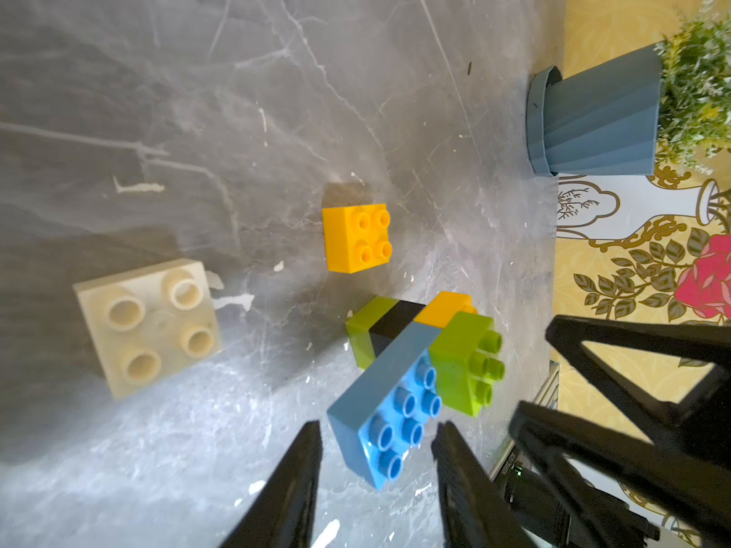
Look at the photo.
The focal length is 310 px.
The distance from the camera to point (380, 138) comes out to 19.0cm.
The camera sees point (476, 497) at a depth of 6.5cm.
Relative to the camera, point (660, 236) is deeper than point (249, 226) by 37.0cm.
Between point (614, 296) and point (443, 35), the one lying at greater depth is point (614, 296).
Seen from the camera, point (228, 21) lies at a depth of 12.1cm.
